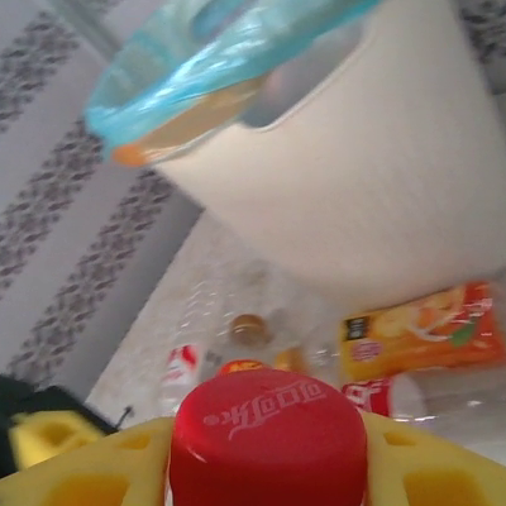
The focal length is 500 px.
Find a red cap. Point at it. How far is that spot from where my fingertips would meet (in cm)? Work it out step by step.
Where the fingertips would meet: pixel (265, 443), depth ≈ 9.3 cm
Red cap: pixel (268, 452), depth ≈ 7.4 cm
Forward = object depth − fingertip depth = 7.4 − 9.3 = -1.9 cm
Right of the fingertips ≈ 0.0 cm
Down from the fingertips ≈ -0.6 cm
Total distance = √(forward² + right² + down²) = √((-1.9)² + 0.0² + (-0.6)²) = 2.0 cm
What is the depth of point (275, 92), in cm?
27.1
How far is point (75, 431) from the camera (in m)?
0.17
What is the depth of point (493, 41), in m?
0.51
